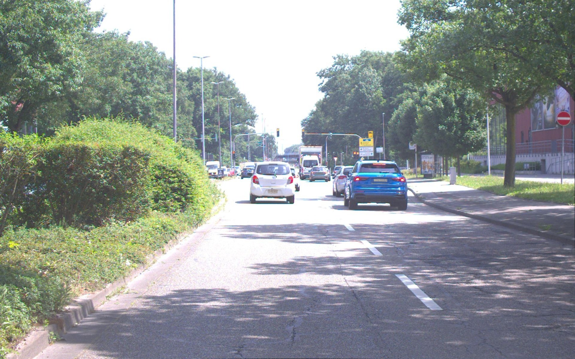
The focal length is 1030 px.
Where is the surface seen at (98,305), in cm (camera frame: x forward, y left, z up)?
(1013, 184, -128)

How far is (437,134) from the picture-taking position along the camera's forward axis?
78.8m

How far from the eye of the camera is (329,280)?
12.9 meters

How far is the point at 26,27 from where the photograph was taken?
45382 millimetres

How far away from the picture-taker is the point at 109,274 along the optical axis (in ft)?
38.0

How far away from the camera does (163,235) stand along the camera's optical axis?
1653 centimetres

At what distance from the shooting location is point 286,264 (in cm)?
1487

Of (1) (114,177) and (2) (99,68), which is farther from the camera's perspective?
(2) (99,68)

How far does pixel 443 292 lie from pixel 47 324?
506 centimetres

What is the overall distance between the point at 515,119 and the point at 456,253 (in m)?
28.3

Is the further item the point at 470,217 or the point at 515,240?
the point at 470,217

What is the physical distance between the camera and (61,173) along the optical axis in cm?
1752

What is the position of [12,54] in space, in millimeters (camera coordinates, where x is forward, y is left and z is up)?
(47443, 12621, 5560)

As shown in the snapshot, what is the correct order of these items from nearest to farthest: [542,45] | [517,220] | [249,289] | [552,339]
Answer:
[552,339], [249,289], [517,220], [542,45]

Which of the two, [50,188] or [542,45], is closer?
[50,188]

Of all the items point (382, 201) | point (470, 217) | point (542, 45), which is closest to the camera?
point (470, 217)

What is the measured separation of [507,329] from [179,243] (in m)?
8.97

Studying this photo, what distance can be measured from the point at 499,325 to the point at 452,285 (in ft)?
9.89

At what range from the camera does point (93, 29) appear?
6878cm

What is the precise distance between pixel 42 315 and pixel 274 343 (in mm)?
1971

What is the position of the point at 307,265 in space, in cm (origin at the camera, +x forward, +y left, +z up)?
(1482, -31, -128)

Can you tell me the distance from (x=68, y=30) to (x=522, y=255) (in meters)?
46.3

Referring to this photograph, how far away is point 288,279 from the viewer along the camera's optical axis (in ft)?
43.1
